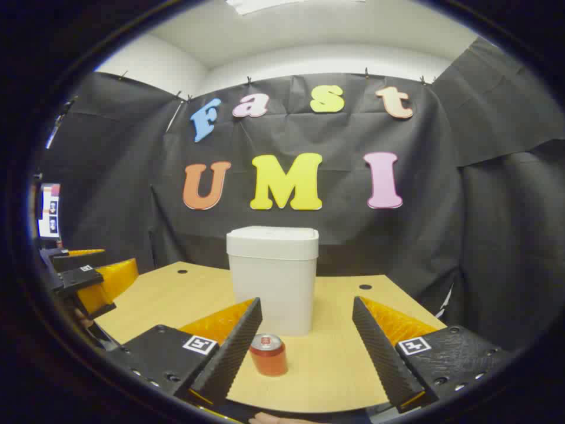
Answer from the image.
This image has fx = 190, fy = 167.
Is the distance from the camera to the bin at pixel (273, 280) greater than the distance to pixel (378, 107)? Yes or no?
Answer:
no
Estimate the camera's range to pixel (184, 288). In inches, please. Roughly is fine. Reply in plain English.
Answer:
Relative to the camera, pixel (184, 288) sits at a depth of 25in.
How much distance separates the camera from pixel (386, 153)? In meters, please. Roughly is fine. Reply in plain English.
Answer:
From where the picture was taken, pixel (386, 153) is about 0.75m away.
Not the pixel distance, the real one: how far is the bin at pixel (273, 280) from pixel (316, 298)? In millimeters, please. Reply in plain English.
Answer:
The estimated distance from pixel (316, 298) to the bin at pixel (273, 280) is 344mm.
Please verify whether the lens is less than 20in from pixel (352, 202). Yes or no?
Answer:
no
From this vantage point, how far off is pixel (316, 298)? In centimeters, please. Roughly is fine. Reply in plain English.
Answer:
Along the camera's viewing axis, pixel (316, 298) is 62cm out.
